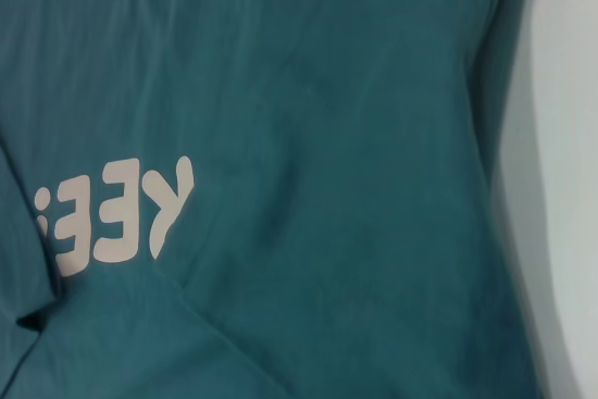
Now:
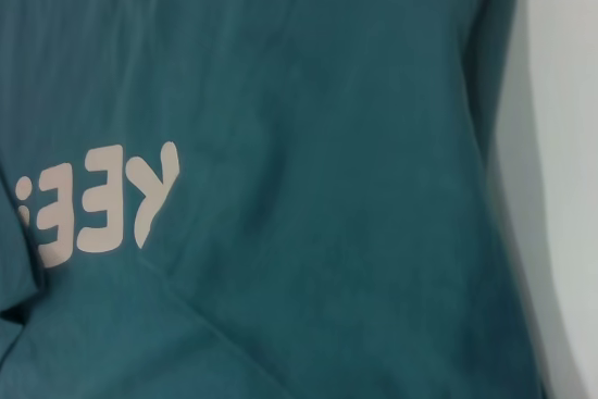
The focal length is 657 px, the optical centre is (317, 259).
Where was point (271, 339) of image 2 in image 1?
[280, 349]
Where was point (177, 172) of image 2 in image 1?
[192, 185]
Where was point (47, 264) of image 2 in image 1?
[64, 273]
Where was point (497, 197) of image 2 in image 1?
[500, 214]
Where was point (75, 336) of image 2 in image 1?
[90, 343]
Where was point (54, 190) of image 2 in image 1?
[72, 201]
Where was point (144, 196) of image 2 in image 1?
[159, 208]
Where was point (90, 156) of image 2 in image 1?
[108, 168]
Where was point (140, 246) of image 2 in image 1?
[155, 257]
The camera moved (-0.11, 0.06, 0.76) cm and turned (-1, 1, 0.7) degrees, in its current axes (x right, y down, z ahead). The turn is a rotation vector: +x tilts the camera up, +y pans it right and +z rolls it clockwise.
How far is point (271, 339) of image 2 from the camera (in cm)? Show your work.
Match in image 1: (280, 349)
Lens distortion: small
With the camera's turn undone = (280, 349) rotated by (1, -1, -0.7) degrees = (270, 338)
Disparity in x = 270 − 271 = -1 px, too small to triangulate
Estimated depth ≈ 26.1 cm
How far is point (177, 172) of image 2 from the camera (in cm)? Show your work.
Match in image 1: (192, 185)
Lens distortion: small
With the camera's turn undone = (192, 185) rotated by (1, -1, -0.7) degrees = (179, 175)
Disparity in y = 175 − 172 = 3 px, too small to triangulate
Estimated depth ≈ 30.4 cm
